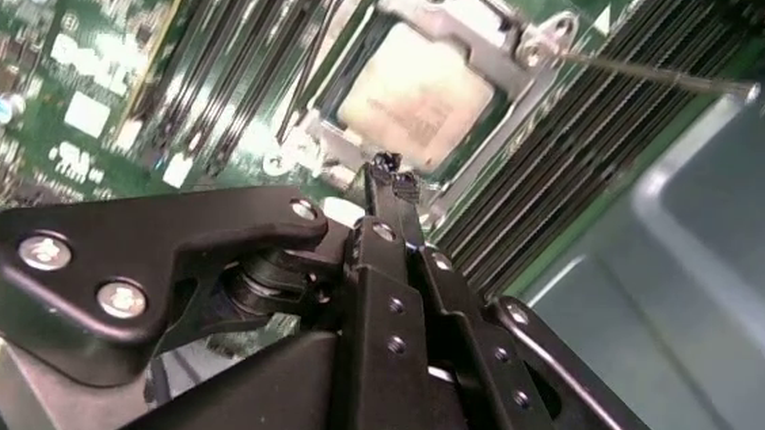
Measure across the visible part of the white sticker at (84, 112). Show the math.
Actual span ≈ 1.3 cm
Edge pixels: (70, 106), (105, 123)
Apparent span = √((105 − 70)² + (123 − 106)²) = 39 px
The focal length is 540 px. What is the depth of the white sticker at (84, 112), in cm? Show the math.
Depth = focal length × actual span / apparent span = 540 × 1.3 / 39 = 18.0 cm
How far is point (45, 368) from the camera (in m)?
0.067
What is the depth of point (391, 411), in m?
0.070
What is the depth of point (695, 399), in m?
0.147
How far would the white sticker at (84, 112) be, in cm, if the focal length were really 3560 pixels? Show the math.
Depth = focal length × actual span / apparent span = 3560 × 1.3 / 39 = 118.7 cm
